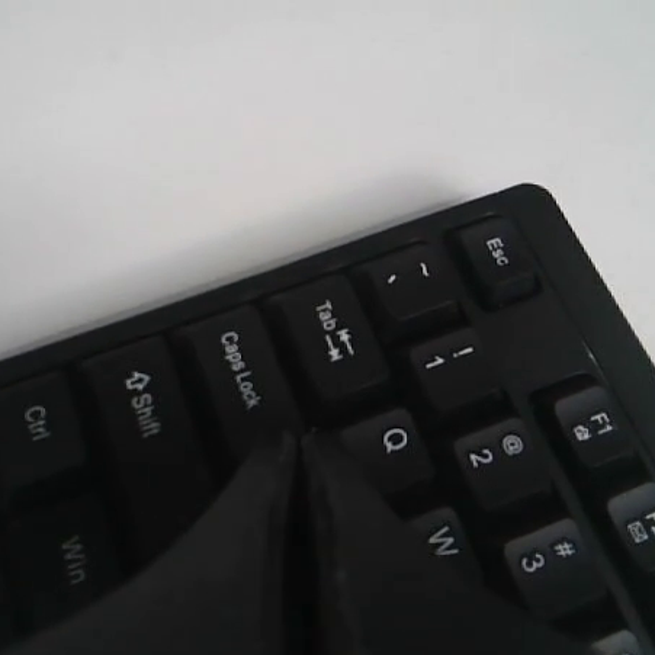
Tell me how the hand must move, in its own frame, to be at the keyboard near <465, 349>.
33 millimetres right; 20 millimetres up; 25 millimetres forward

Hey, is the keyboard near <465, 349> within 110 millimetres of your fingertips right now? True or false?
True

